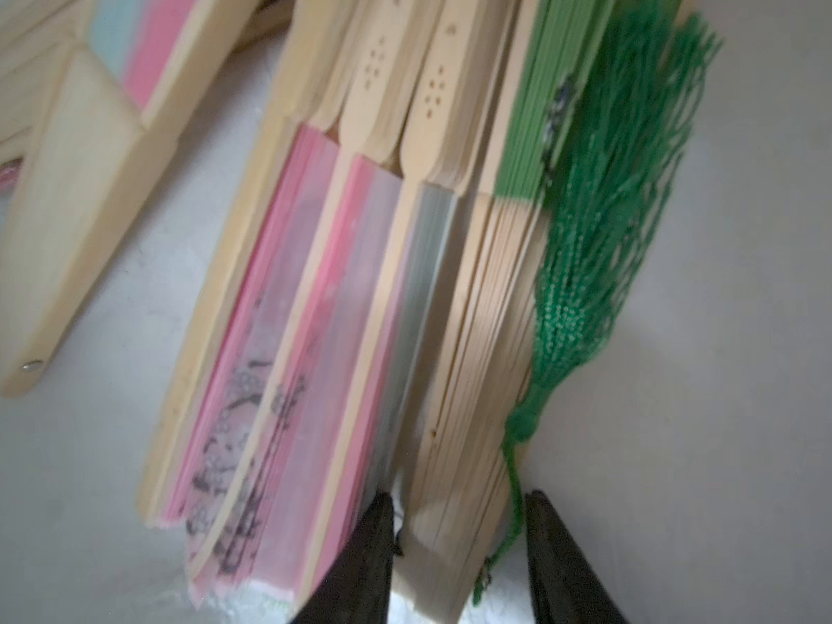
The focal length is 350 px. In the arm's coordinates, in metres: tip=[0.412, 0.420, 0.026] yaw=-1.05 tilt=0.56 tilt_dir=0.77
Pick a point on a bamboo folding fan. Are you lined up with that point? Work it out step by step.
Bamboo folding fan: pixel (461, 432)
Going straight down, the gripper lands at: (464, 511)
Error right in the picture ~ 0.000 m
Error up in the picture ~ 0.023 m
Picture right, in the arm's axes = (cos(yaw), sin(yaw)) = (cos(-1.05), sin(-1.05)) = (0.498, -0.867)
Picture up, in the arm's axes = (-sin(yaw), cos(yaw)) = (0.867, 0.498)
Move = error right * picture right + error up * picture up = 0.000 * (0.498, -0.867) + 0.023 * (0.867, 0.498) = (0.020, 0.011) m
Goal = tip + move = (0.412, 0.420) + (0.020, 0.011) = (0.432, 0.431) m
Length of the move = sqrt(0.020**2 + 0.011**2) = 0.023 m
Lined up (within 0.02 m)? 0.023 >= 0.02, so no
